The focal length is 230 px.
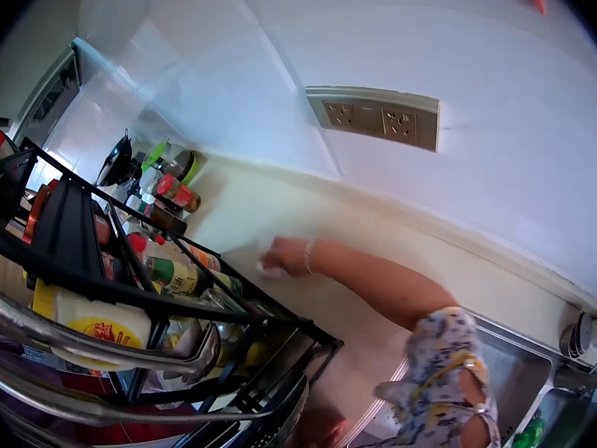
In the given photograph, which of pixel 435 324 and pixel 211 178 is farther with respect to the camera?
pixel 211 178

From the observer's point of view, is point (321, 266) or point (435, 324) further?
point (321, 266)

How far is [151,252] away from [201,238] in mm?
251

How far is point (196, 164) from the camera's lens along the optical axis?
74.0cm

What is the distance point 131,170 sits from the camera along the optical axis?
1.126 metres

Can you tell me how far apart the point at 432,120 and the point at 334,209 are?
10.26 inches

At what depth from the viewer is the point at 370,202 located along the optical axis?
376 millimetres

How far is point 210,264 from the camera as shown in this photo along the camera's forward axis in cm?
45.3

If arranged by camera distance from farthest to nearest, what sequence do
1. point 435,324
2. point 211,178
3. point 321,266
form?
point 211,178
point 321,266
point 435,324

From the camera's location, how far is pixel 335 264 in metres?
0.325

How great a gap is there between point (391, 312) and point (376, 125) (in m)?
0.237

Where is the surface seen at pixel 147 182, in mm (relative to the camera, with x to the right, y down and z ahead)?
(-446, -127, 564)

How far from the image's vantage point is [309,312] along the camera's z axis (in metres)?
0.397

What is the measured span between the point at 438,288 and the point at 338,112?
0.832 ft

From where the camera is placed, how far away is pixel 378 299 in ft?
0.919

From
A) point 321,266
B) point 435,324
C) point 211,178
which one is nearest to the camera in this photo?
point 435,324

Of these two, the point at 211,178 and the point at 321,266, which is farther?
the point at 211,178

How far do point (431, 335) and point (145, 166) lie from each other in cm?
88.3

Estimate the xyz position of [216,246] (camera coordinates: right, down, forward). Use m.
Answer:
(-0.208, 0.056, 0.556)

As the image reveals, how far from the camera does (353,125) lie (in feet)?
0.838

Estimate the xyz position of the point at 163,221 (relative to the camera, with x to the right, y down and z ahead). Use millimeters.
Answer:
(-397, -10, 592)

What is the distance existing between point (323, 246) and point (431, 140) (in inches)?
8.70

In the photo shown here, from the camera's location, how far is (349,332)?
1.189 feet
